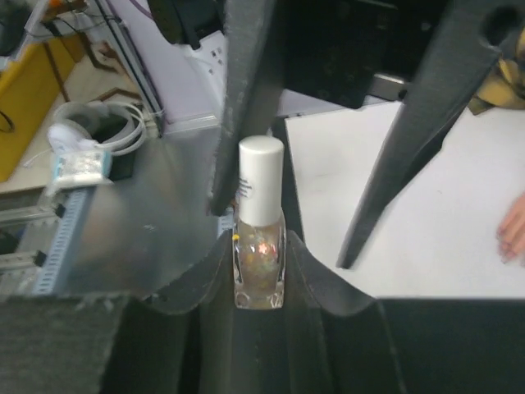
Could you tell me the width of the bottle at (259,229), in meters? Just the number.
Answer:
0.019
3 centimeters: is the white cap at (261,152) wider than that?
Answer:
no
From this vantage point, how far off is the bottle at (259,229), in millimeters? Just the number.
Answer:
118
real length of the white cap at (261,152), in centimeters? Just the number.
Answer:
3.3
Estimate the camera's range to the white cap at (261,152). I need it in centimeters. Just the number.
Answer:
10.8
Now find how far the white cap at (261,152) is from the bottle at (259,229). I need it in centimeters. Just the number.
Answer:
2.9
